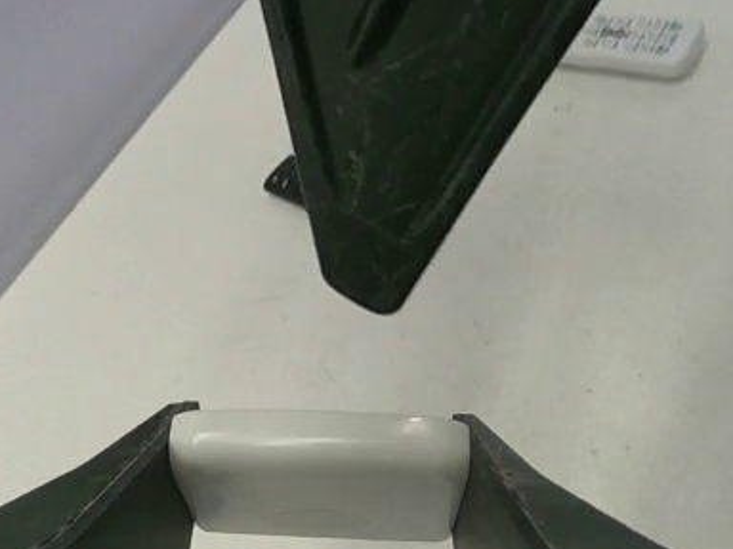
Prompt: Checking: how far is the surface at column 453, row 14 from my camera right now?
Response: 0.104 m

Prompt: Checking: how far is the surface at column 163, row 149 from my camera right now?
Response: 0.685 m

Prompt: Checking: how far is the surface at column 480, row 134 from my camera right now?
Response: 0.105 m

